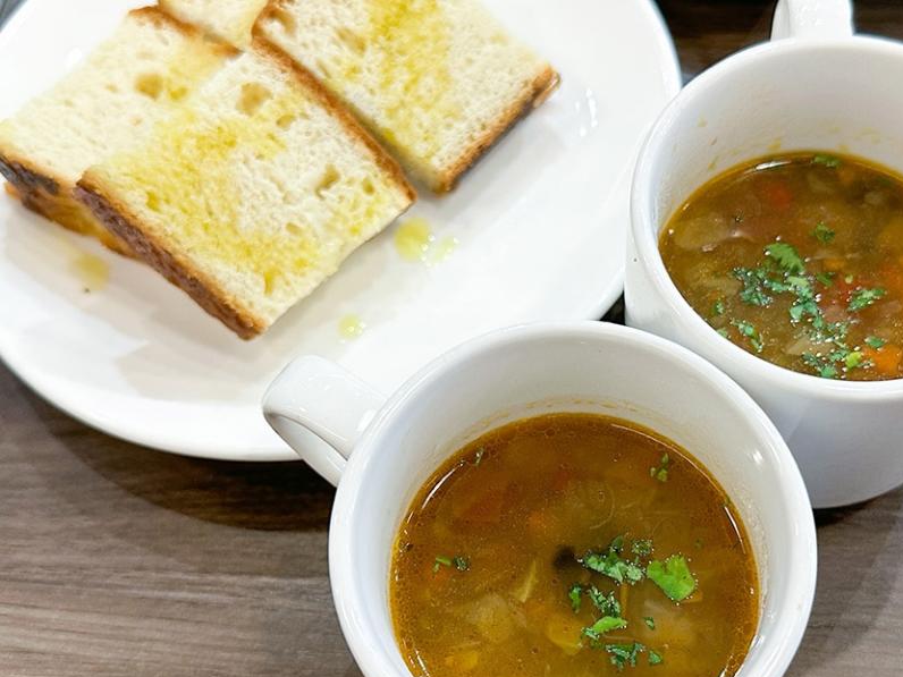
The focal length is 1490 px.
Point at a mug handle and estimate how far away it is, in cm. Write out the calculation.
Location: (320, 412)
Edges: (290, 362), (346, 464)
Size in the image = sqrt((346 - 290)**2 + (464 - 362)**2) = 116 px
Physical size ~ 2.2 cm
Depth = focal length * physical size / size in the image = 1490 * 2.2 / 116 = 28.3 cm
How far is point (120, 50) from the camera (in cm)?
39.7
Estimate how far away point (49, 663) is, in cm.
33.1
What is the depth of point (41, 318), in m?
0.369
